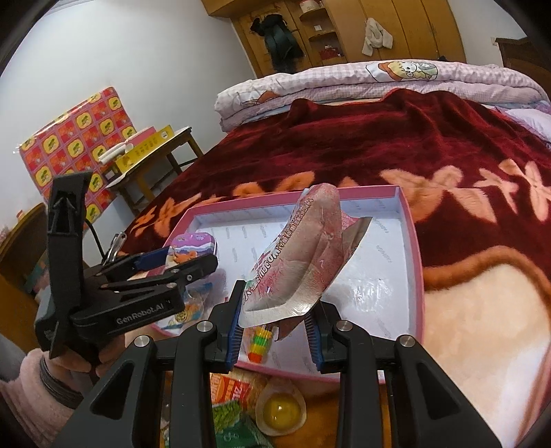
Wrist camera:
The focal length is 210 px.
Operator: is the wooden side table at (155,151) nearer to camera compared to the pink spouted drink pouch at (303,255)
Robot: nope
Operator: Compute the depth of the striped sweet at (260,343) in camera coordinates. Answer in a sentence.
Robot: The estimated depth of the striped sweet at (260,343) from the camera is 15.1 cm.
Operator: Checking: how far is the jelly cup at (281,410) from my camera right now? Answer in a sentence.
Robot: Relative to the camera, the jelly cup at (281,410) sits at a depth of 10.1 cm.
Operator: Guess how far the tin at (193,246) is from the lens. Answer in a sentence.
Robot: The camera is separated from the tin at (193,246) by 20.1 cm.
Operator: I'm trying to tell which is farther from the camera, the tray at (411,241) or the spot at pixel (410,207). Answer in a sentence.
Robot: Comparing the tray at (411,241) with the spot at pixel (410,207), the object at greater depth is the spot at pixel (410,207).
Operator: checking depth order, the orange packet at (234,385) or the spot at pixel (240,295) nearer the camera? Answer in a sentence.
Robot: Looking at the orange packet at (234,385) and the spot at pixel (240,295), what sits nearer the lens is the spot at pixel (240,295).
